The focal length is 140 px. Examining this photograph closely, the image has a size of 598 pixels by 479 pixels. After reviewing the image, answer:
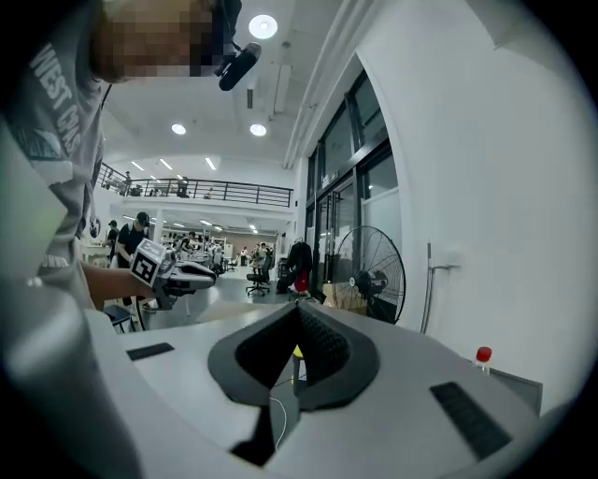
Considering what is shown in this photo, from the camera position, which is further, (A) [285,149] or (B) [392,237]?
(A) [285,149]

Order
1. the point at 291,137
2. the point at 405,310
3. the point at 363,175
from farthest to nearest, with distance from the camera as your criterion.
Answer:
the point at 291,137
the point at 363,175
the point at 405,310

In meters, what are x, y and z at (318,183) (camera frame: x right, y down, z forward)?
(0.551, -1.464, 3.908)

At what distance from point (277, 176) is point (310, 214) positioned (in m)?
2.607

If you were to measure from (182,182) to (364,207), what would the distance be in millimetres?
6947

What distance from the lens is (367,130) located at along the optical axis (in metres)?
1.991

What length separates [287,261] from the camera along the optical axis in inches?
140.59

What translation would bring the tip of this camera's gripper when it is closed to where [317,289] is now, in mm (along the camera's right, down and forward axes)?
(456, 1271, 3227)

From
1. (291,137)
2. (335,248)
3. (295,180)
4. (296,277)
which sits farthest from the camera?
(295,180)

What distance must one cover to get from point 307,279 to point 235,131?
219.25 inches

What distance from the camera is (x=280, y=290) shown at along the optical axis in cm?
392.5

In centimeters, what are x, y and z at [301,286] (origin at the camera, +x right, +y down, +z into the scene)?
(6.0, 122.6, 327.8)

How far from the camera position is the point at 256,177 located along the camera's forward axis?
561.7cm

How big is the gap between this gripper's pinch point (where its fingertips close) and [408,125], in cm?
146.1

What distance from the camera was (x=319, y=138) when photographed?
3953mm

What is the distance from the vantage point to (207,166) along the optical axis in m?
5.239

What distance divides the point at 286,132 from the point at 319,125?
1522 mm

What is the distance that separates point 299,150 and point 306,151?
445 mm

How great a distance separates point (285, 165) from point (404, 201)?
588.2 cm

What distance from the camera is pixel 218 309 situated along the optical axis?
2295 mm

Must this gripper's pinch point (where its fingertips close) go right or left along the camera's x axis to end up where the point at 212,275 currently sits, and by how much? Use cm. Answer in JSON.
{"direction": "left", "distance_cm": 21.3}

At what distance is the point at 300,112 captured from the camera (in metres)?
3.229

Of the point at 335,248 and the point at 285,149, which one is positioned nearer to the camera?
the point at 335,248

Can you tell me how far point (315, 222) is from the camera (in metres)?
3.708

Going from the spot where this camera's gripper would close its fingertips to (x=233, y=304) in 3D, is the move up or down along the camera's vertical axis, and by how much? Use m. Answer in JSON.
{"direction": "down", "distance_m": 1.377}

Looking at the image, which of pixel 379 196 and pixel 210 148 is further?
pixel 210 148

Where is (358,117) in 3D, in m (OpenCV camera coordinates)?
(1.167, -2.310, 2.204)
